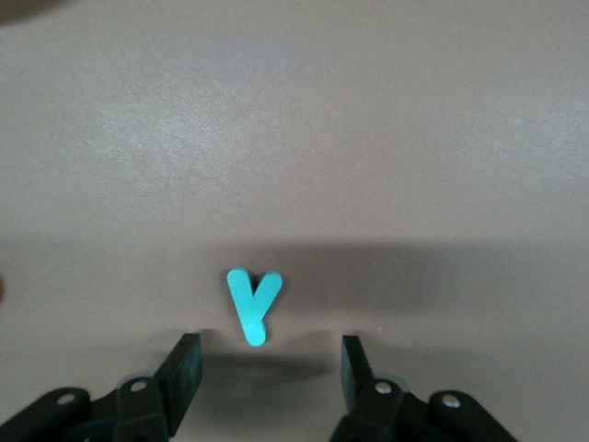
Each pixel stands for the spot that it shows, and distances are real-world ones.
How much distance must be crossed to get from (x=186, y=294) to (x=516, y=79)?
0.587ft

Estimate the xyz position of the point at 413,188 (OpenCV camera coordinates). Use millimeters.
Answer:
(53, -16, 162)

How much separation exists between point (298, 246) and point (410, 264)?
5.2 centimetres

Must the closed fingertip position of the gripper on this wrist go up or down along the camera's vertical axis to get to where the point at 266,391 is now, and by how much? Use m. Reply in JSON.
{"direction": "down", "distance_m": 0.019}

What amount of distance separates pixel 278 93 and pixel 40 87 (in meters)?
0.104

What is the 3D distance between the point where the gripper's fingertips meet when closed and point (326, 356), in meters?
0.025

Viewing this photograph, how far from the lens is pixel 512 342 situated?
167mm

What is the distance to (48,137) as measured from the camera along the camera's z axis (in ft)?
0.509

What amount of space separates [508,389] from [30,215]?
23.5cm

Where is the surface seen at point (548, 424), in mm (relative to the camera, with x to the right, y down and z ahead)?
(121, 97, 171)

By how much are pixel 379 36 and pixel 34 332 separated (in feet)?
0.672

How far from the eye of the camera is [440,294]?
165 mm

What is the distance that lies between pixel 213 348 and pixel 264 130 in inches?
4.00

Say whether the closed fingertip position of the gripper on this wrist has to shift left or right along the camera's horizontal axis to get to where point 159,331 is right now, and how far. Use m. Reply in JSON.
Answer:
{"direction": "left", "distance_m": 0.052}

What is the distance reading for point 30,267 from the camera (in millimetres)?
158

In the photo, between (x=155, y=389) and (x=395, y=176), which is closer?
(x=155, y=389)

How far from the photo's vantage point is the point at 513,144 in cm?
16.2

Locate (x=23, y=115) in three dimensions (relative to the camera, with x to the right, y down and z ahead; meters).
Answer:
(-0.120, -0.047, 0.154)

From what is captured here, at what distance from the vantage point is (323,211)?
16.1 centimetres

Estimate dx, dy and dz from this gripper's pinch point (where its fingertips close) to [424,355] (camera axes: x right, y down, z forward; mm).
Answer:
(71, 3, 3)

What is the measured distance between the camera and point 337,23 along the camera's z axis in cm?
15.6

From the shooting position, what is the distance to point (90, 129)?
0.510 ft

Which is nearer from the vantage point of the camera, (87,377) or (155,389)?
(155,389)

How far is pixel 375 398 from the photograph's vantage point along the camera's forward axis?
0.353ft
